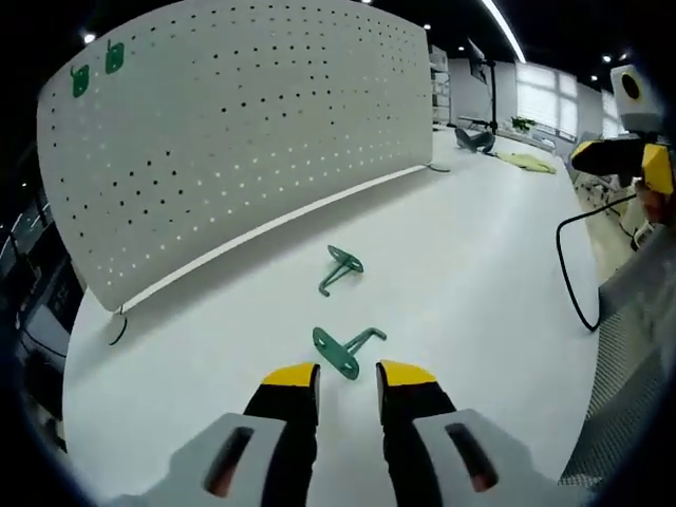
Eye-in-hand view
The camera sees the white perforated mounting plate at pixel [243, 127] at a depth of 21.7 centimetres.
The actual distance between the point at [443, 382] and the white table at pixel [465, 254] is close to 14.7 centimetres.
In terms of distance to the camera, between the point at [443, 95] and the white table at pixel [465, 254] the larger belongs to the point at [443, 95].
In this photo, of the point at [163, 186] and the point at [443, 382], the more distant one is the point at [163, 186].
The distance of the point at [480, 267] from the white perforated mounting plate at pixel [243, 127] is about 31.2 centimetres.
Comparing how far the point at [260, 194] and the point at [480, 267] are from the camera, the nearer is the point at [480, 267].
